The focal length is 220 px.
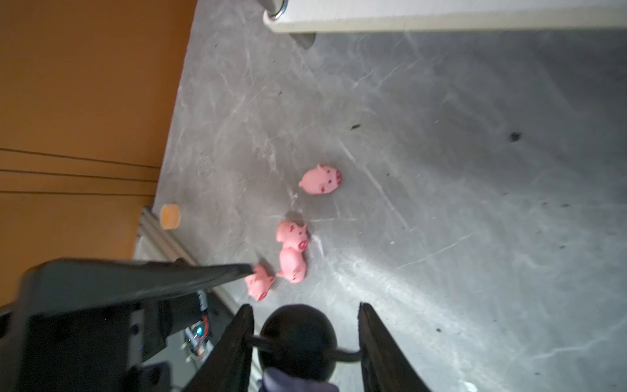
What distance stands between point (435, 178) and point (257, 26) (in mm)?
355

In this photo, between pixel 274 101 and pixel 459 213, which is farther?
pixel 274 101

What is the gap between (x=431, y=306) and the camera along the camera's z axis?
21.2 cm

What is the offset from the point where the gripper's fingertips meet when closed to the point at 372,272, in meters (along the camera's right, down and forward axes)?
(0.075, 0.036, 0.150)

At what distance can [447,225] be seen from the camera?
0.208 m

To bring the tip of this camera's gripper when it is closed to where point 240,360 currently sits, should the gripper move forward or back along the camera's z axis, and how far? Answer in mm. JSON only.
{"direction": "back", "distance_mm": 20}

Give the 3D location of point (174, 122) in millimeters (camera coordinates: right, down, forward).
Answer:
(-302, -144, 506)

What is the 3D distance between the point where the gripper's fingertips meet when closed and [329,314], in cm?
20.2

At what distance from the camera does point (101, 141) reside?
1.521 feet

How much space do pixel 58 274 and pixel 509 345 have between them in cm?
29.6

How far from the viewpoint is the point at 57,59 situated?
38.1cm

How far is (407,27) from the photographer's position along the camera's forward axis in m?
0.184

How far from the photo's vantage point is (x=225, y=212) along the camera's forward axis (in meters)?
0.391

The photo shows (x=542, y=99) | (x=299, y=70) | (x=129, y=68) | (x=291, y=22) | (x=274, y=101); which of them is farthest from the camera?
(x=129, y=68)

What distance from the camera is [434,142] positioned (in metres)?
0.217

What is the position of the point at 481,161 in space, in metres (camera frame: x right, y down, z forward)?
(0.157, -0.023, 0.196)

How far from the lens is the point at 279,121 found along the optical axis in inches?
13.00

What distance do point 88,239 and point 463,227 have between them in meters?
0.718

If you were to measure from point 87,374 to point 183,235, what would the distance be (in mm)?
402

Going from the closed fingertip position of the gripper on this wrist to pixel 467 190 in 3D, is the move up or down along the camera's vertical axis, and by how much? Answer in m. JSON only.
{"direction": "up", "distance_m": 0.050}

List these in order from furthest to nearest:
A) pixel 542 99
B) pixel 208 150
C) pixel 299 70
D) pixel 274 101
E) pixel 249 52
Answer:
pixel 208 150
pixel 249 52
pixel 274 101
pixel 299 70
pixel 542 99

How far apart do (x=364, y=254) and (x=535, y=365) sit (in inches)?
5.92

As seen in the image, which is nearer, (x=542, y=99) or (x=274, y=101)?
(x=542, y=99)

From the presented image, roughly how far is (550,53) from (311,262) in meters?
0.292

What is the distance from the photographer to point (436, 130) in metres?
0.217

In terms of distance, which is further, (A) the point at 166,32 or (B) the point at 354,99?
(A) the point at 166,32

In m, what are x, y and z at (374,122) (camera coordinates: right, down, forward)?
(0.078, -0.072, 0.251)
